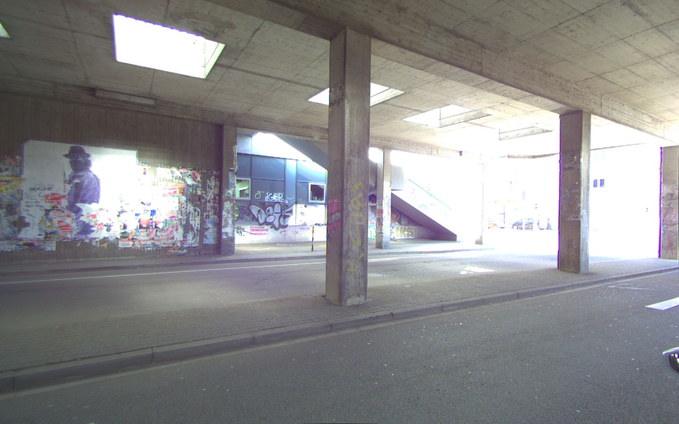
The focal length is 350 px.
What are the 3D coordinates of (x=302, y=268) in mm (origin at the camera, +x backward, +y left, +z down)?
(-9447, 1070, 1406)

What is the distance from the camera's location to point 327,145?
5503 mm

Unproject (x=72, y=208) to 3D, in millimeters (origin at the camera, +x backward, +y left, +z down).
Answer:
(-10207, 7909, -179)

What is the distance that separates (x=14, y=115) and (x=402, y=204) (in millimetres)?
16397

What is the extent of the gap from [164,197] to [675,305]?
1299cm

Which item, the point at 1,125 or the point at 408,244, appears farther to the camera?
the point at 408,244

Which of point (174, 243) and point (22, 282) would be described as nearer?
point (22, 282)

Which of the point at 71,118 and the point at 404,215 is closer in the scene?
the point at 71,118

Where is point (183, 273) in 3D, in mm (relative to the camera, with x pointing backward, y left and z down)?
(-8549, 3907, 1395)

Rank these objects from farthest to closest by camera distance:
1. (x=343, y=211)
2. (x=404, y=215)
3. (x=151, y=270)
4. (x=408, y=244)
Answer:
(x=404, y=215)
(x=408, y=244)
(x=151, y=270)
(x=343, y=211)

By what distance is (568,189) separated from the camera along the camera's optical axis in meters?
9.08

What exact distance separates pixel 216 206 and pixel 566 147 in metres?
10.9

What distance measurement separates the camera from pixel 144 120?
437 inches

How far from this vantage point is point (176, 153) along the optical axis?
1165 centimetres

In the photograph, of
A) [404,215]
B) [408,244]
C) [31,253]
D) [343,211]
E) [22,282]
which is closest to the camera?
[343,211]

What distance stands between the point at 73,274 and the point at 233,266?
145 inches

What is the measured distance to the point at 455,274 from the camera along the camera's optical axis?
800cm

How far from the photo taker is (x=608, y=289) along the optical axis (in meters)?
7.24

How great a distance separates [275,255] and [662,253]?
46.7ft

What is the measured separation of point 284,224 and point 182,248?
6.18m

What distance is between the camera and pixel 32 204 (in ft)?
31.9

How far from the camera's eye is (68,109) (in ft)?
33.3

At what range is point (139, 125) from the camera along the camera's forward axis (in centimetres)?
1103
